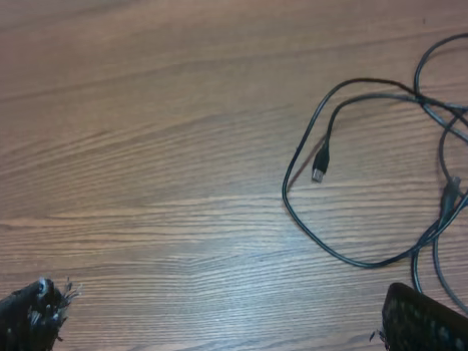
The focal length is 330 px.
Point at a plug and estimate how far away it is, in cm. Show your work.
Location: (322, 159)
Edge pixels: (316, 182), (325, 145)
Size in the image = √((325 − 316)² + (182 − 145)²) = 38 px
True size ≈ 4.8 cm
Distance = focal length × true size / size in the image = 330 × 4.8 / 38 = 41.7 cm
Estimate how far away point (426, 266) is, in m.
0.34
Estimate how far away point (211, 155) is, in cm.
43.0
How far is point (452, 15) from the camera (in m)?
0.45
